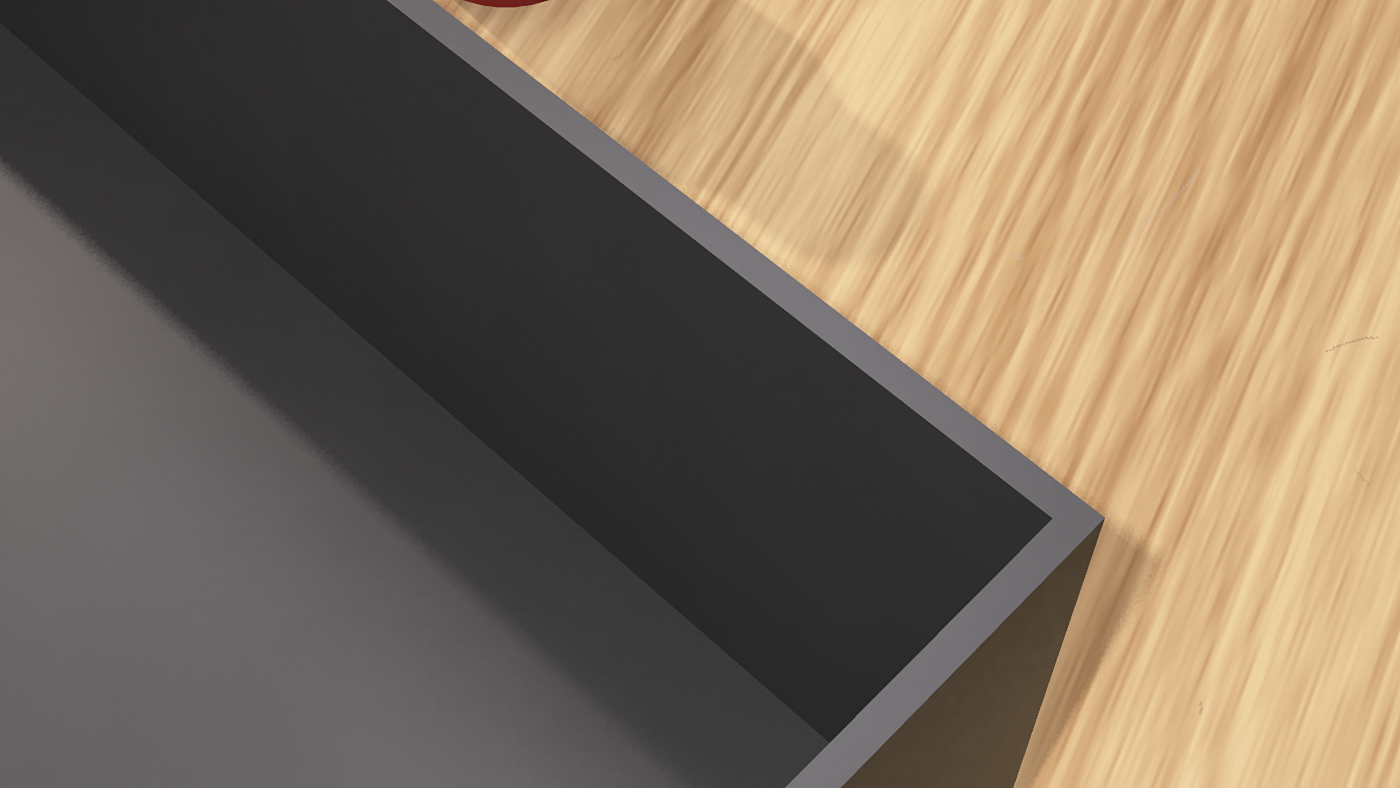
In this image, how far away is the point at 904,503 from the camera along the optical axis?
297mm

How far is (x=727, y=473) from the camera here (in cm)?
33.5

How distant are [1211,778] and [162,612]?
18.9 cm

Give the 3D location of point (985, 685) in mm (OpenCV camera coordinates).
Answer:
(37, 37, 277)

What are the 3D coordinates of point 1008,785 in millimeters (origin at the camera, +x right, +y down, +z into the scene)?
(48, 61, 340)

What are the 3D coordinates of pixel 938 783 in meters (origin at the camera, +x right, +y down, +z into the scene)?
(0.032, 0.053, 0.294)

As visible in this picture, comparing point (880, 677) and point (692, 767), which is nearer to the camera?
point (880, 677)

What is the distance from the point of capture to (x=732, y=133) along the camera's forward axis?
455 millimetres

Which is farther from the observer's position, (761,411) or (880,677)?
(880,677)

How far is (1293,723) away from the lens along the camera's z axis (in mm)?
384

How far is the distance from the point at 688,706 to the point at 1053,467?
86mm

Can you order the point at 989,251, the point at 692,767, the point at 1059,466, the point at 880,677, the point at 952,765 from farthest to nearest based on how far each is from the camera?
the point at 989,251 > the point at 1059,466 > the point at 692,767 > the point at 880,677 > the point at 952,765

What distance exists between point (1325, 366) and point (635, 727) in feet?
0.51

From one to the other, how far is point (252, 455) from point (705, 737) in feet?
0.34

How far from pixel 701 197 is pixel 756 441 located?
135mm

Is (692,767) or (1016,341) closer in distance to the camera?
(692,767)

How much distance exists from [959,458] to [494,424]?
14.2 centimetres

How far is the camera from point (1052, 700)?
0.39 metres

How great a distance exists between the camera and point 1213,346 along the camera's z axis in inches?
16.81

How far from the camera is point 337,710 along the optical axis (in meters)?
0.38

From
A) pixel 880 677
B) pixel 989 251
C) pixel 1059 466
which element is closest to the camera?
pixel 880 677

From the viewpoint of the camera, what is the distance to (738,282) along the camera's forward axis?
0.953ft

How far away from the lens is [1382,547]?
0.40 m
